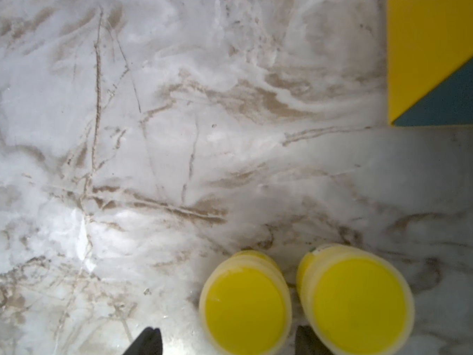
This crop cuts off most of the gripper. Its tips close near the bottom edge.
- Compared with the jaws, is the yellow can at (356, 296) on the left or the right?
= right
